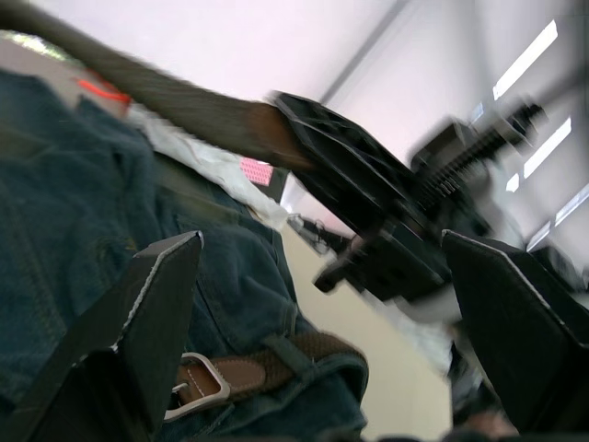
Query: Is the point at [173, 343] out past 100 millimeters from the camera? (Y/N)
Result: N
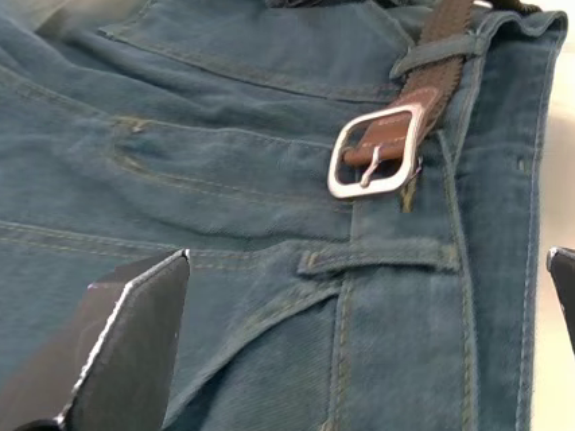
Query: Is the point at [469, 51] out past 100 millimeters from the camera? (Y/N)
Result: Y
